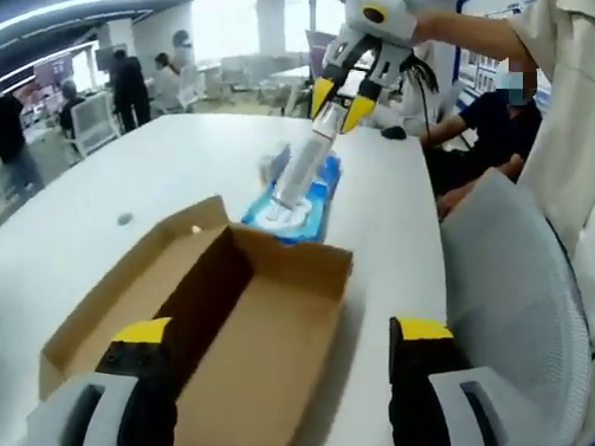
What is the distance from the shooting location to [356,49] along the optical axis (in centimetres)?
22.9

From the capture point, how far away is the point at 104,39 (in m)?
3.256

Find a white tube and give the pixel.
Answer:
(305, 166)

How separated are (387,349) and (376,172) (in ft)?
1.411

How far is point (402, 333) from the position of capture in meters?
0.093

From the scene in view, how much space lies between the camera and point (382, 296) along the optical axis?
319 millimetres

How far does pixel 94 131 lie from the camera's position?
1.750 m

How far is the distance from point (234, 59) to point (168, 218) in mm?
4883

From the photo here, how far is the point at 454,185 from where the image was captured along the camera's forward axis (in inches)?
41.86

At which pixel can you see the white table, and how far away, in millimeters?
[121, 178], 570 millimeters

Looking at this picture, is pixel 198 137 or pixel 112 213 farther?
pixel 198 137

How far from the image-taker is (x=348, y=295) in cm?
32.2

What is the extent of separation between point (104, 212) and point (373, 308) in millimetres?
577

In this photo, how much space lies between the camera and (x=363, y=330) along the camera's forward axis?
0.921 ft

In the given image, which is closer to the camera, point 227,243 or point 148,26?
point 227,243

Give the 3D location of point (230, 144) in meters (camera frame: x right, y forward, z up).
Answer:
(-0.201, 0.705, 0.234)

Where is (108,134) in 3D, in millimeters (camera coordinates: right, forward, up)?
(-1976, 1942, 911)

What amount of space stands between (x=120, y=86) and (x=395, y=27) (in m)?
3.111

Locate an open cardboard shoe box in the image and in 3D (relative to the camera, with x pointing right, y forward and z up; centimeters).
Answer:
[251, 343], at (-5.2, 26.5, -14.1)

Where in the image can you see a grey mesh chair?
[511,308]

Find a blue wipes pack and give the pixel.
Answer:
(305,207)

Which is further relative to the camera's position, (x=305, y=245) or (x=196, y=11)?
(x=196, y=11)
